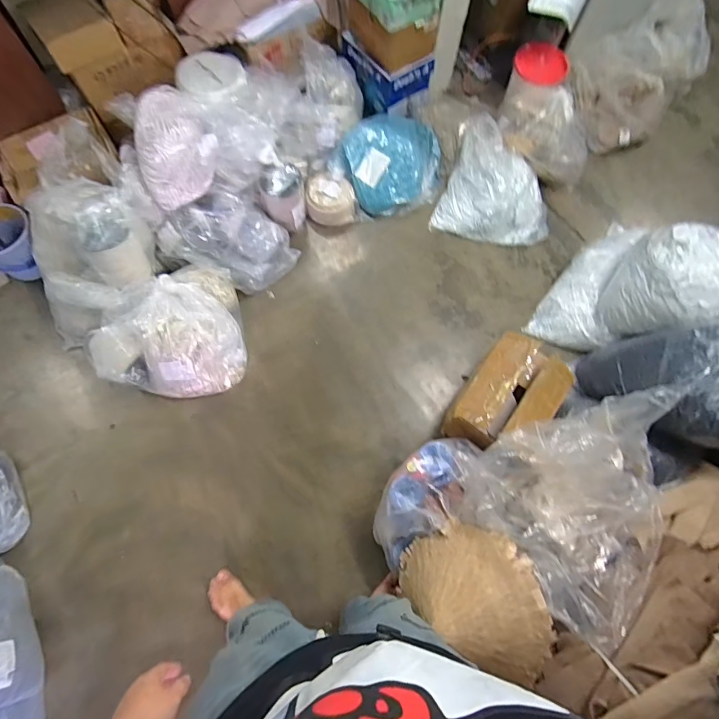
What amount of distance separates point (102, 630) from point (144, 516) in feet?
1.004

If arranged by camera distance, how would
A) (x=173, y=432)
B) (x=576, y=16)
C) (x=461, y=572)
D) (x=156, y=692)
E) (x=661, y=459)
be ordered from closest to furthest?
1. (x=156, y=692)
2. (x=461, y=572)
3. (x=661, y=459)
4. (x=173, y=432)
5. (x=576, y=16)

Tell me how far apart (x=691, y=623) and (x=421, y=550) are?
55.0 cm

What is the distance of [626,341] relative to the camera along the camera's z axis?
1317 millimetres

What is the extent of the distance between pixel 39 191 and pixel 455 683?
5.371 feet

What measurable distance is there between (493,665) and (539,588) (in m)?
0.187

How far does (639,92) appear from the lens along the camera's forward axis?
5.327 feet

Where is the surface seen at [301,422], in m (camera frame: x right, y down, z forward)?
(-0.189, 0.203, 1.377)

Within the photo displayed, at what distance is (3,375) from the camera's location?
4.678 feet

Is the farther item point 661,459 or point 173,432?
point 173,432

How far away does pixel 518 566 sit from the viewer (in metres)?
0.924

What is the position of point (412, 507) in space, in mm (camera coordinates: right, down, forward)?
(135, 376, 1078)

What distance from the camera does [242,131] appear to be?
4.280 feet

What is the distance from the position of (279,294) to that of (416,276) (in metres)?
0.505

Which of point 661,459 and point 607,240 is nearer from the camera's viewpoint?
point 661,459

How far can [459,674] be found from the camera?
11.80 inches

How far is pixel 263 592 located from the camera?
1192 mm

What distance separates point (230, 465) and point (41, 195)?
1.013 m

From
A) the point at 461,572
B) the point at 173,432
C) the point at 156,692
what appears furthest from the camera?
the point at 173,432

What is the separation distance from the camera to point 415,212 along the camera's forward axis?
166.8cm

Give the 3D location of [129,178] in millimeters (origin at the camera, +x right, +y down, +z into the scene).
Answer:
(-732, -575, 1356)

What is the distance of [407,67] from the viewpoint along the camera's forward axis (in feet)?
5.266

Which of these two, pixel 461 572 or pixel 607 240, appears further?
pixel 607 240
